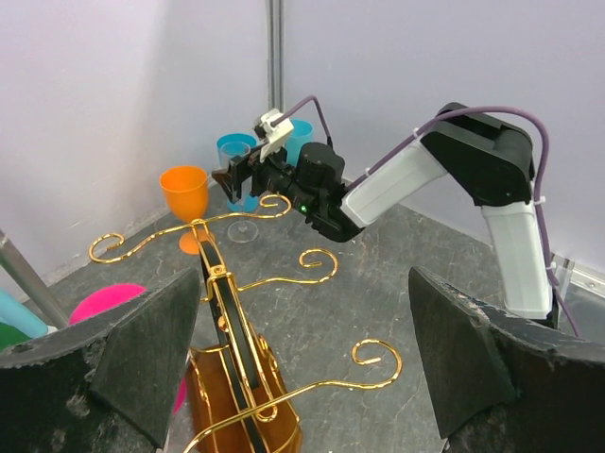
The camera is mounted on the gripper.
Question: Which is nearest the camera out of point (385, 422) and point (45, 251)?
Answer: point (385, 422)

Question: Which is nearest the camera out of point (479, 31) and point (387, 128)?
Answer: point (479, 31)

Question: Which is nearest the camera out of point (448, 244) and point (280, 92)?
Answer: point (448, 244)

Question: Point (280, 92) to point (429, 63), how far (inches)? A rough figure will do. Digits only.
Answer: 16

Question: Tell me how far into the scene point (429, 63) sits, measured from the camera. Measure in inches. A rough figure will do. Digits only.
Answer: 29

